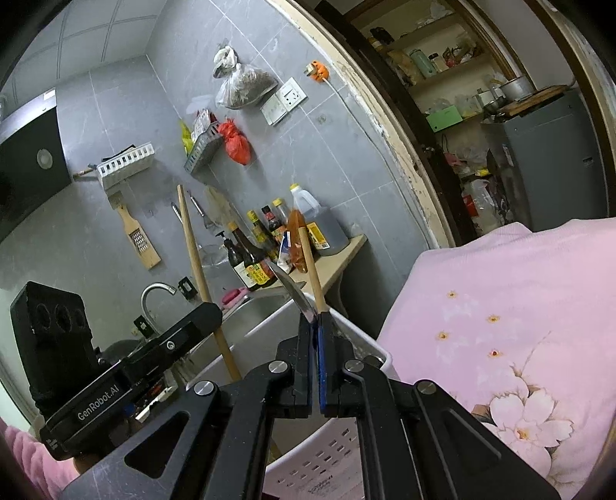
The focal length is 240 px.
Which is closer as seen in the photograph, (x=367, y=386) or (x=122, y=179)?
(x=367, y=386)

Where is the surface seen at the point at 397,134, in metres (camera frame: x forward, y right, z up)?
(0.537, 0.231, 0.331)

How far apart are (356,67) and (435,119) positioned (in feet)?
3.762

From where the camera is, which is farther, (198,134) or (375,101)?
(198,134)

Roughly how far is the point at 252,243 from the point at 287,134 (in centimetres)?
42.4

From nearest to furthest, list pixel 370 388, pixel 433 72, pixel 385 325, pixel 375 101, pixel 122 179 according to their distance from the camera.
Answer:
pixel 370 388 → pixel 385 325 → pixel 375 101 → pixel 122 179 → pixel 433 72

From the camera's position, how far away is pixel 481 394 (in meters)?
0.150

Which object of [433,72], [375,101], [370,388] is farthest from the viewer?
[433,72]

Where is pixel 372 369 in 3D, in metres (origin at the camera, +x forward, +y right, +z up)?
(0.077, 0.023, -0.040)

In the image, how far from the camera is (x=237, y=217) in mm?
1022

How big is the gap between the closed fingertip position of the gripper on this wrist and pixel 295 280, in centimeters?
61.2

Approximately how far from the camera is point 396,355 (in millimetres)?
257

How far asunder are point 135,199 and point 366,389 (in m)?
1.035

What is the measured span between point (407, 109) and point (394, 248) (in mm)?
1005

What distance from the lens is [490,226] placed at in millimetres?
1184

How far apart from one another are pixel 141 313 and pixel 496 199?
1936mm

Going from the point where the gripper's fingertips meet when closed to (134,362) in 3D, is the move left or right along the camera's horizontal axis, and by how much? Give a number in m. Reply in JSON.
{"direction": "left", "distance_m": 0.086}

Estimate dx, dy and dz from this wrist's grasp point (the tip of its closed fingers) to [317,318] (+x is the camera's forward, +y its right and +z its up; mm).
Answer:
(-14, 2, 7)

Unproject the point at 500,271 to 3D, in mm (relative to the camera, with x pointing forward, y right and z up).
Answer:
(244, 256, -17)

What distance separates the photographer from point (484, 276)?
0.848 ft

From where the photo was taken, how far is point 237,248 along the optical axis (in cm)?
90.5

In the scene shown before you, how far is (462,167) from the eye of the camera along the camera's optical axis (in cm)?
142.3

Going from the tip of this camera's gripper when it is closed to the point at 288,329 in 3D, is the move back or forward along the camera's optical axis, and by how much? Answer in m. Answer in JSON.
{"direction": "forward", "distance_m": 0.036}

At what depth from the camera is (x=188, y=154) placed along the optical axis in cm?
84.0

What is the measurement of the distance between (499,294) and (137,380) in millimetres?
347

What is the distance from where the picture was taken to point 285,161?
0.760m

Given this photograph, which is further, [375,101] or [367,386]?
[375,101]
